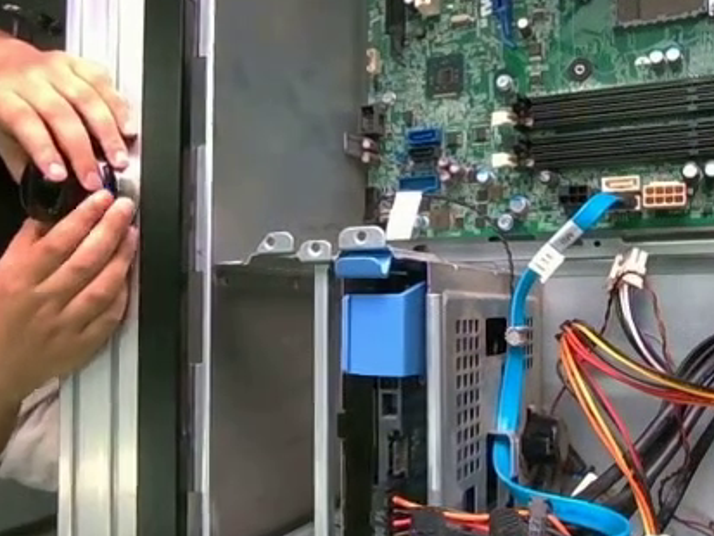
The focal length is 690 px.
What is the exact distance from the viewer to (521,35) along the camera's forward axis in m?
0.344

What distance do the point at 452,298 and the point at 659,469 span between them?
110mm

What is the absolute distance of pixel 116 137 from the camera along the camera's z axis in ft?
1.590

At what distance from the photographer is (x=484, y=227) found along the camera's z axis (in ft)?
1.144

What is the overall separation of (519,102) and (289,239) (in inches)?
5.99

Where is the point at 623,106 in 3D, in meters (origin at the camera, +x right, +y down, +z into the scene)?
(0.126, -0.076, 0.312)

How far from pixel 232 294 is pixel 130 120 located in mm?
269

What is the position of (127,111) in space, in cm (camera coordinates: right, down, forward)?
(-16.2, -11.1, 50.2)

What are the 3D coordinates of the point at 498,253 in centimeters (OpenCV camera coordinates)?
(7.4, -0.8, 35.3)

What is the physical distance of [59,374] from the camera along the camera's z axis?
1.675ft

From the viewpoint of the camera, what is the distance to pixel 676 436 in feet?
0.848

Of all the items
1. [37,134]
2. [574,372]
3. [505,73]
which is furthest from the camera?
[37,134]

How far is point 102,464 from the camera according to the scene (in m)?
0.501

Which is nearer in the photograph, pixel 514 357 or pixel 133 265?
pixel 514 357

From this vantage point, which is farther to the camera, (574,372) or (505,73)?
(505,73)

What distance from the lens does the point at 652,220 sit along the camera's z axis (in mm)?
308

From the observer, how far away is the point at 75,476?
51.4cm

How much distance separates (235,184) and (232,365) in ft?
0.251

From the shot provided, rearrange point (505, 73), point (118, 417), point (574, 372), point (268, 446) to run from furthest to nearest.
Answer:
point (118, 417) → point (505, 73) → point (268, 446) → point (574, 372)

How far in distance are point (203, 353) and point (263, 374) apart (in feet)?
0.219

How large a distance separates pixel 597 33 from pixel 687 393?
182 millimetres

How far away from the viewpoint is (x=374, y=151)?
380 mm

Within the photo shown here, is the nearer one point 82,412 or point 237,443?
point 237,443
